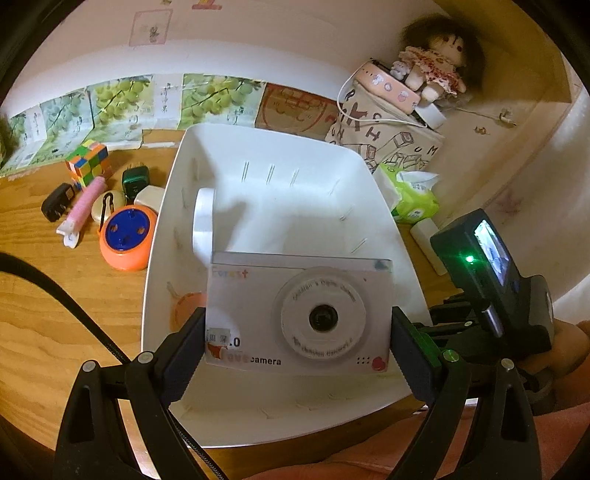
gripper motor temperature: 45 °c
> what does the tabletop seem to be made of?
light wood
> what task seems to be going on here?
moving a camera box with the gripper
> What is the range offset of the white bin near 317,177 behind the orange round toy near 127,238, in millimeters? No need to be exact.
165 millimeters
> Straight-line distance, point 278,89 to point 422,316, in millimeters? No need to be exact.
433 millimeters
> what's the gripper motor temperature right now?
the gripper motor is at 45 °c.
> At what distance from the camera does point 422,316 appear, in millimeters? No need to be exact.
193 millimeters
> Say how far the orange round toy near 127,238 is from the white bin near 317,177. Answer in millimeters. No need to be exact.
282 millimeters
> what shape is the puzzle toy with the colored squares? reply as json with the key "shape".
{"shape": "cube"}
